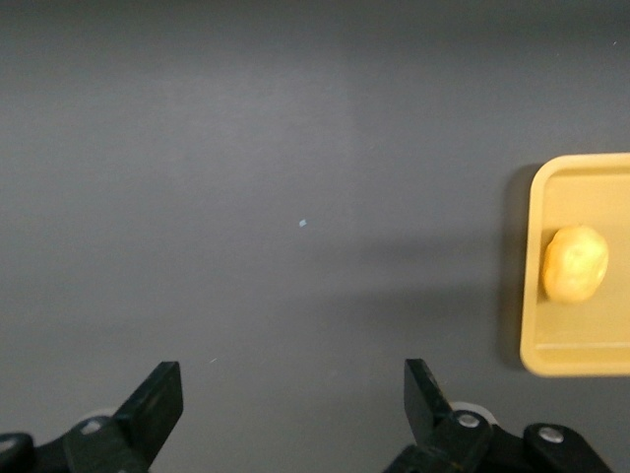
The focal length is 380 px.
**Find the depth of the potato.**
15.7 inches

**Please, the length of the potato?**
3.4 inches

